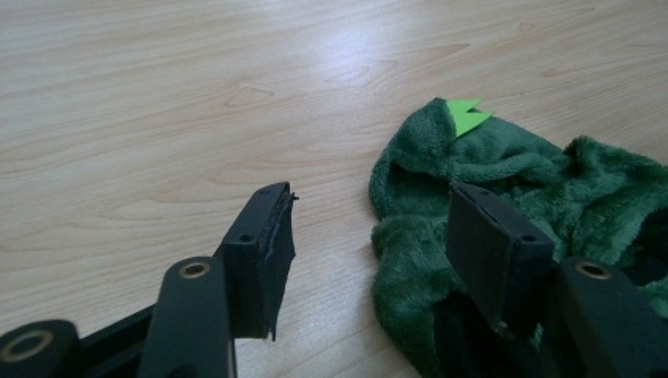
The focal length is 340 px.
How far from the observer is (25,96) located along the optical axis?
19.3 cm

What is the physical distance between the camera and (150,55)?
223mm

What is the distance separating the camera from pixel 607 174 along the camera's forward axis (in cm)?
17.6

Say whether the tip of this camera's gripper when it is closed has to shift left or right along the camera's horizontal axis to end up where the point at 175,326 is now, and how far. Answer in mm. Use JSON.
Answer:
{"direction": "left", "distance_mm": 36}

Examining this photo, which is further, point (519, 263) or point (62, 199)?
point (62, 199)

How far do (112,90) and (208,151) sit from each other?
7.6cm

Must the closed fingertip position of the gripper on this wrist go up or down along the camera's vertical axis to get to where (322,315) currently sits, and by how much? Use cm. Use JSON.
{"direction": "down", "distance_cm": 4.9}

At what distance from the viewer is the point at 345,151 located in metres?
0.20

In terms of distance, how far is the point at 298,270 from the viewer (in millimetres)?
158

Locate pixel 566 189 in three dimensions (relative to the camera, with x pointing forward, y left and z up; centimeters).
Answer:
(16.9, -11.7, -0.1)

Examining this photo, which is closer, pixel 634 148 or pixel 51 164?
pixel 51 164

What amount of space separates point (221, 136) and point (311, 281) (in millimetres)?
98

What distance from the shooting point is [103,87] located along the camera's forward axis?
20.4 centimetres

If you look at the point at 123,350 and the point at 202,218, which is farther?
the point at 202,218

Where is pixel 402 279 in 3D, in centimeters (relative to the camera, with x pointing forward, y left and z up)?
(13.7, -2.8, -3.7)

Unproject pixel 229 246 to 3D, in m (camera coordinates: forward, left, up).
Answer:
(0.071, 0.021, -0.012)

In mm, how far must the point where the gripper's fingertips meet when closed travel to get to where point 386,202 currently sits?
62

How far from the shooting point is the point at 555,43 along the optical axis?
11.55 inches

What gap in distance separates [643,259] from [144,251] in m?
0.23

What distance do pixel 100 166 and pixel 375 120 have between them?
15.6 centimetres

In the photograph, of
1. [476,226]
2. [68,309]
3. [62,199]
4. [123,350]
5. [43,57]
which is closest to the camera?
[123,350]

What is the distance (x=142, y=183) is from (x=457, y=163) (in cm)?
16.1

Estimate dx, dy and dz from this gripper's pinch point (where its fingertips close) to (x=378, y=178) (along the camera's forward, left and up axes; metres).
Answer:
(0.063, -0.013, 0.012)

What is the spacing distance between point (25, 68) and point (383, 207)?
0.749 feet

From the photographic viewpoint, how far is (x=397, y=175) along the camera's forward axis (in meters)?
0.18

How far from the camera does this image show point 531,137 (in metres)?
0.19

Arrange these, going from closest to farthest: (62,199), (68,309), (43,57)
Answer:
(68,309)
(62,199)
(43,57)
